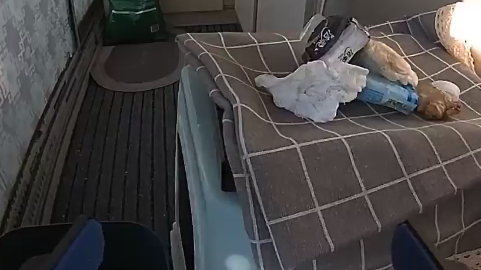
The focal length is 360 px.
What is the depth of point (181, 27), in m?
1.58
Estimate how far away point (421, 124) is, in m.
0.26
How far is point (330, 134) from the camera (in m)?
0.24
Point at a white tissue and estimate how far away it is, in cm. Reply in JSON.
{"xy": [314, 91], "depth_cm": 26.1}
